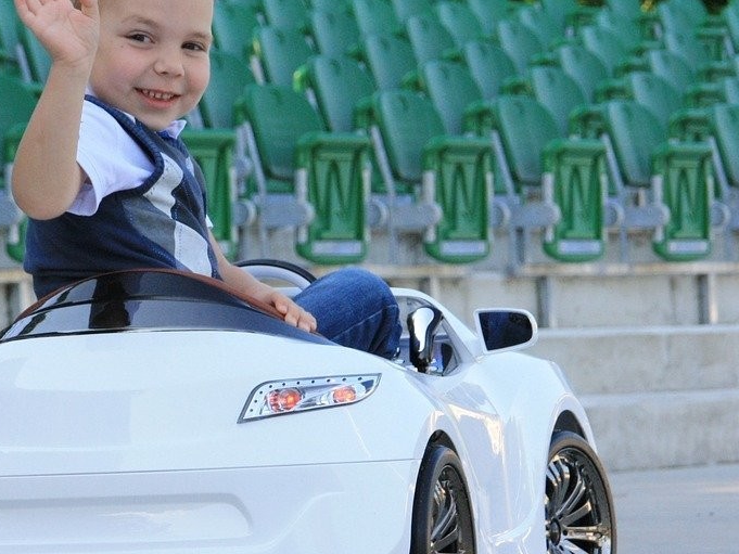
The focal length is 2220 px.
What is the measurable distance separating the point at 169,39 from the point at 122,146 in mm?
256

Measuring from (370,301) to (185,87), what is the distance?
0.64 m

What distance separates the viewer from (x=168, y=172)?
4597 millimetres

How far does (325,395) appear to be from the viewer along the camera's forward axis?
437 cm

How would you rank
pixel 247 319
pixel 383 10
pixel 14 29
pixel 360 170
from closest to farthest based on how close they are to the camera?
pixel 247 319 < pixel 360 170 < pixel 14 29 < pixel 383 10

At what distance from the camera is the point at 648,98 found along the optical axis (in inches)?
618

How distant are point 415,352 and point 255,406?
1.89 feet

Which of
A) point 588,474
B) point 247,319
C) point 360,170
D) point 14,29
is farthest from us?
point 14,29

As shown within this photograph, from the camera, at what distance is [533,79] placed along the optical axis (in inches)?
586

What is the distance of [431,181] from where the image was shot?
12142 millimetres

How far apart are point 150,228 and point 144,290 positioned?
0.51ft

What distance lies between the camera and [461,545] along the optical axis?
15.3ft

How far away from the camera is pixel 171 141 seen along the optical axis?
4677 mm

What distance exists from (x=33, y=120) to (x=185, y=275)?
0.49 m

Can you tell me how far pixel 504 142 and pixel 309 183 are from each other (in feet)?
7.24

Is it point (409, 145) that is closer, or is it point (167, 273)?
point (167, 273)

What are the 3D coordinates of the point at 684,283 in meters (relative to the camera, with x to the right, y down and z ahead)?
(1.88, 0.04, 13.42)

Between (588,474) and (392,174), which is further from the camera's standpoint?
(392,174)

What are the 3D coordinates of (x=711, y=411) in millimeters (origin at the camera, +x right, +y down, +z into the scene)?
(1855, 732, 12153)

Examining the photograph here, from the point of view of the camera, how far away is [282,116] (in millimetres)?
12371

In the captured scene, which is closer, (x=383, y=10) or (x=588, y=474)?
(x=588, y=474)

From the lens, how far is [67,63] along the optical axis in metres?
4.12

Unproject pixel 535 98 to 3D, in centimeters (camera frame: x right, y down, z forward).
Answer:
(109, -118, 1472)
